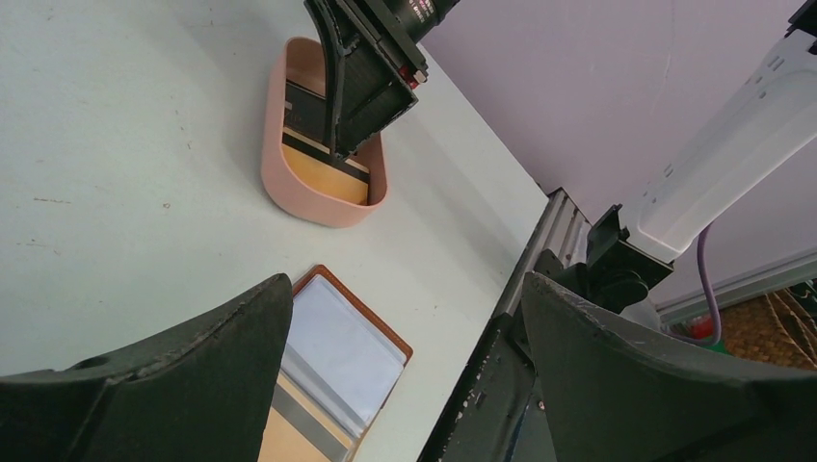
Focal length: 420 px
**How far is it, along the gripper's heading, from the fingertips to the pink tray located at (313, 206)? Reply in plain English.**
5.4 inches from the fingertips.

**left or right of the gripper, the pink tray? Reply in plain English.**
left

